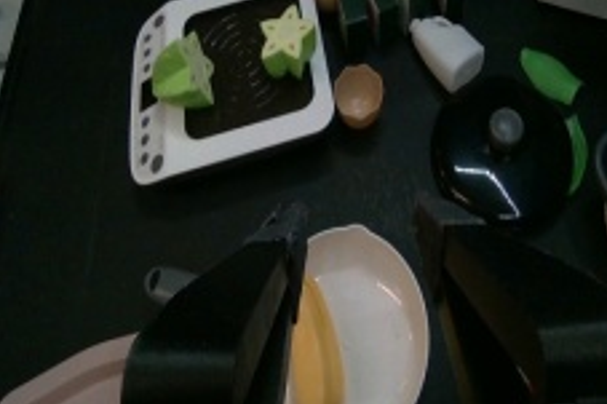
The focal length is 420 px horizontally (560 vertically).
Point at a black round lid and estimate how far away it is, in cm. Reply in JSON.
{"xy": [501, 151], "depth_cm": 32.1}
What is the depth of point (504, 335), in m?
0.085
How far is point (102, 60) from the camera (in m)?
0.434
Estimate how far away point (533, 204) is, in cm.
30.8
